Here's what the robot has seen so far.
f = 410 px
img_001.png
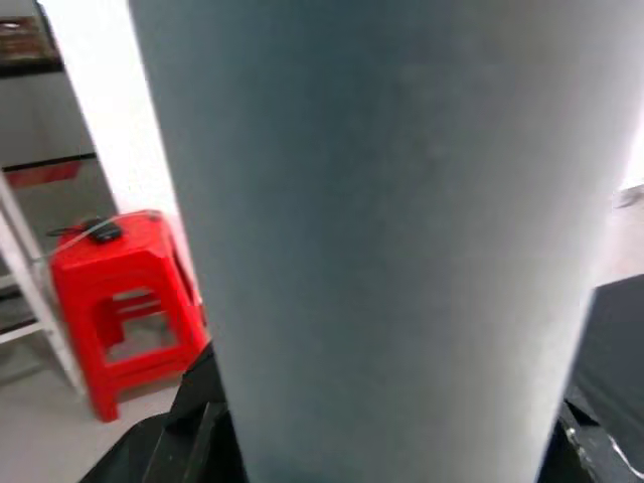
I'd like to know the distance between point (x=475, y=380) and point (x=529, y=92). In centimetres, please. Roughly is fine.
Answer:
4 centimetres
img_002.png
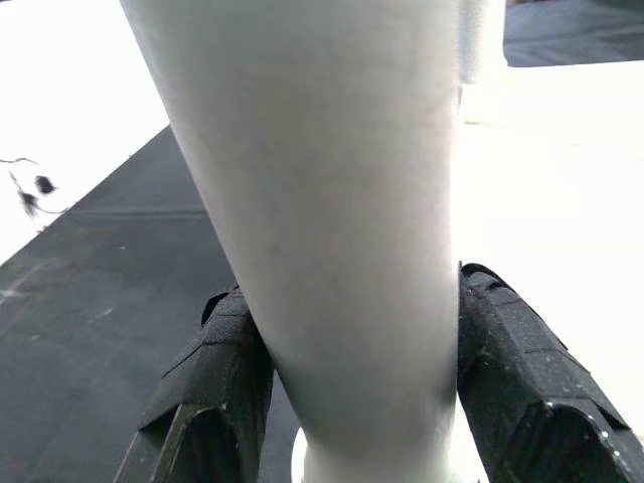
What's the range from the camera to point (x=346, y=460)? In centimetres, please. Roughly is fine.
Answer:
8 centimetres
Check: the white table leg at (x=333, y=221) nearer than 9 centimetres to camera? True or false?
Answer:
True
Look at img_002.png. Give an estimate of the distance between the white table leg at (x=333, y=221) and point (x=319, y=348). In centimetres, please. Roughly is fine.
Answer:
2 centimetres
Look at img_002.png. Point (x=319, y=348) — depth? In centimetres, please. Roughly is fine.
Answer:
6 centimetres
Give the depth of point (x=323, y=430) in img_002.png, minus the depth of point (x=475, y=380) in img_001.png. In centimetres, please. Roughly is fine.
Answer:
2 centimetres
